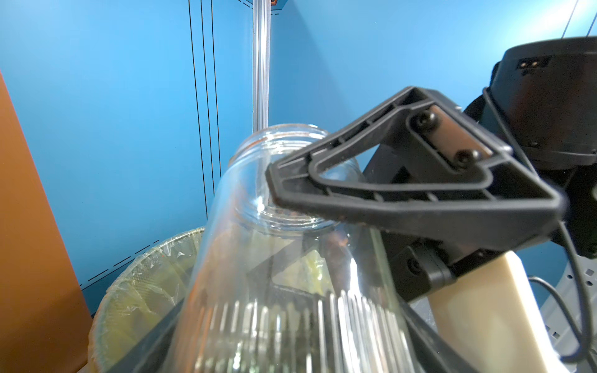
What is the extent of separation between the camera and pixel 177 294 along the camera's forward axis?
1.119 ft

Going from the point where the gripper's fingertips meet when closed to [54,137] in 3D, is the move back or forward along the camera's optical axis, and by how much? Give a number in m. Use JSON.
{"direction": "forward", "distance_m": 0.237}

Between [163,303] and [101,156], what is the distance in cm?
28.4

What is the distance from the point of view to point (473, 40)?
0.51 meters

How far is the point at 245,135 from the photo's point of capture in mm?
777

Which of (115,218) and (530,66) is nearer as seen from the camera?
(530,66)

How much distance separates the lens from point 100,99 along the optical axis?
37.6 centimetres

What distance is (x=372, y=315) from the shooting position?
6.3cm

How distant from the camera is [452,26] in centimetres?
51.5

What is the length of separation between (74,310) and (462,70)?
100.0cm

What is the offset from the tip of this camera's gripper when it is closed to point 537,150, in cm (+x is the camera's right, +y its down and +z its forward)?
(13.8, -6.8, 2.2)

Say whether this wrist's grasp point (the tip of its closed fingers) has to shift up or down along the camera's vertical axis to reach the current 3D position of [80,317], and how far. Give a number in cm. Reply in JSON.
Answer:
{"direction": "down", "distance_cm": 20.0}

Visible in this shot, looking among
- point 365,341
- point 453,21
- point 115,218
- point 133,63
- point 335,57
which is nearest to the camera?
point 365,341

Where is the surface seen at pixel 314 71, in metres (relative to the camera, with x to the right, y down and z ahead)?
(0.073, -0.343, 0.682)

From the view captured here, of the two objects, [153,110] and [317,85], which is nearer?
[153,110]

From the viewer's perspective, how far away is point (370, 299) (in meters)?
0.07

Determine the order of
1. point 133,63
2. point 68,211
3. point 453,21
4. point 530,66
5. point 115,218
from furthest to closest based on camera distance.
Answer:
1. point 453,21
2. point 115,218
3. point 133,63
4. point 68,211
5. point 530,66

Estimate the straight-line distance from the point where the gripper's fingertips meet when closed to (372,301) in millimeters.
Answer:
42

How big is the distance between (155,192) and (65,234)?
0.544ft

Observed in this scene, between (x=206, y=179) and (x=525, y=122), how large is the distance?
2.175ft

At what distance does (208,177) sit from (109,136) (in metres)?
0.28

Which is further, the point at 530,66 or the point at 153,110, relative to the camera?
the point at 153,110

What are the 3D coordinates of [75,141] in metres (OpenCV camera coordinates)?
(-0.371, -0.066, 0.357)

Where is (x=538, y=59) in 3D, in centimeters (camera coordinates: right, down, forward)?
(13.3, -6.3, 11.3)

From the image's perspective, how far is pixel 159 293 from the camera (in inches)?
12.54

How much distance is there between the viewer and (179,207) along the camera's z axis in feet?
1.90
